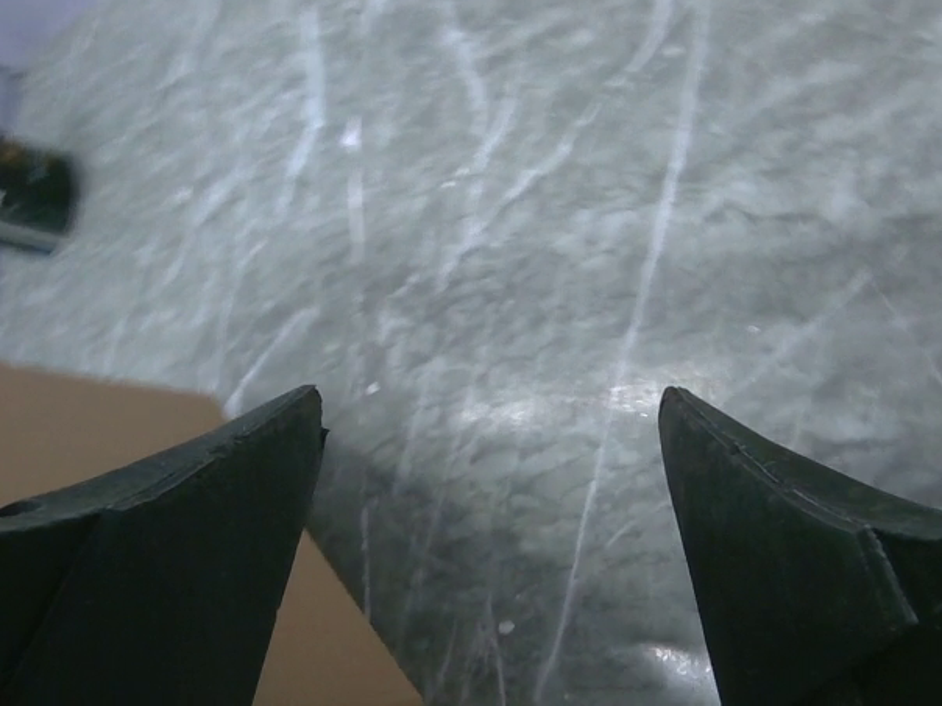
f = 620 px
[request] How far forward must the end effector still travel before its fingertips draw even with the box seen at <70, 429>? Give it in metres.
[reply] The axial distance from the jaws to the box seen at <70, 429> is 0.050 m.
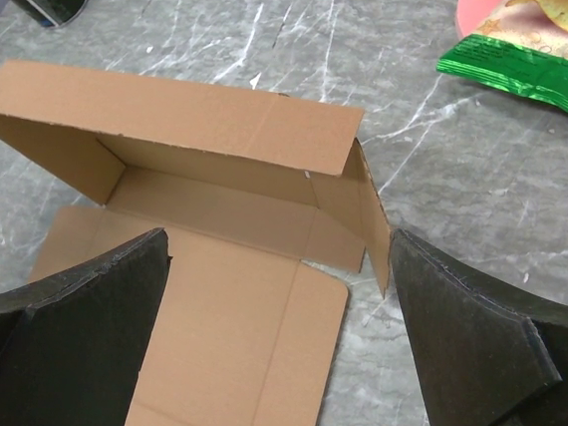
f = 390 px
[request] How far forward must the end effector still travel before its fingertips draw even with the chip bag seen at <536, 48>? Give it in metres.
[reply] The axial distance from the jaws to the chip bag seen at <536, 48> is 0.227 m.
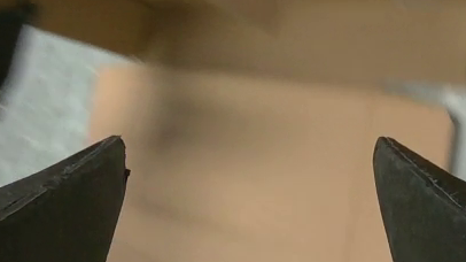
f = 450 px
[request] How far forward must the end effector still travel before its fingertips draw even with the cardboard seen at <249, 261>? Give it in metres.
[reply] The axial distance from the jaws to the cardboard seen at <249, 261> is 0.042 m.
